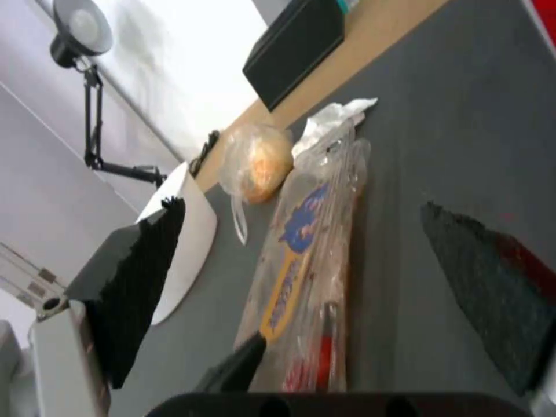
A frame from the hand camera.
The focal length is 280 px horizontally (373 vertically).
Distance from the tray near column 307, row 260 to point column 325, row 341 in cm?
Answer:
I'd say 4.9cm.
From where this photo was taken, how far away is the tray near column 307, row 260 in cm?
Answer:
Close to 21.9cm.
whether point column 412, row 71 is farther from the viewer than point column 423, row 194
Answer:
yep
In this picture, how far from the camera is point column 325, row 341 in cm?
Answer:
I'd say 18.8cm.
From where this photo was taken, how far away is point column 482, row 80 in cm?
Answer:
I'd estimate 24.2cm.
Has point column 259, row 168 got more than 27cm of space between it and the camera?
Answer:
yep
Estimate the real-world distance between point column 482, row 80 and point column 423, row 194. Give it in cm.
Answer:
Just about 9.7cm.
